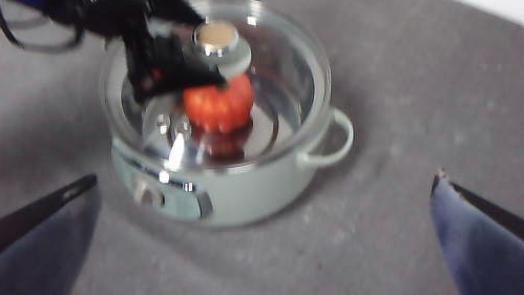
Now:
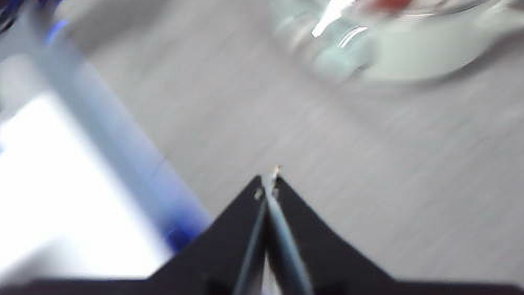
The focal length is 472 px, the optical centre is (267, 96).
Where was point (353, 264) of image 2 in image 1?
on the gripper
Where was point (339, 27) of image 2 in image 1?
[174, 186]
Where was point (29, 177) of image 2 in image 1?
out of view
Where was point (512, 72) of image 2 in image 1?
[330, 203]
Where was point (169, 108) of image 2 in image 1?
out of view
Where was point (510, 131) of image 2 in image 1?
[336, 256]
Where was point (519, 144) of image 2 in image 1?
[344, 267]
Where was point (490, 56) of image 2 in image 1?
[310, 190]
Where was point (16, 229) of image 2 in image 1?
out of view
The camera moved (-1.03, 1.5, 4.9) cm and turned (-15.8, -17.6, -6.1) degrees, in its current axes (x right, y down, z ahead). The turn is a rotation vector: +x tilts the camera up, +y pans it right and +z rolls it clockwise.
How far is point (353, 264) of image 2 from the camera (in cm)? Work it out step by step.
Match in image 1: it moves with the camera, so can't triangulate
Depth by eye ~ 8.5 cm
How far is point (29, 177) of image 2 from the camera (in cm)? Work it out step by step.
Match in image 1: out of view, so can't triangulate
Depth by eye ~ 53.1 cm
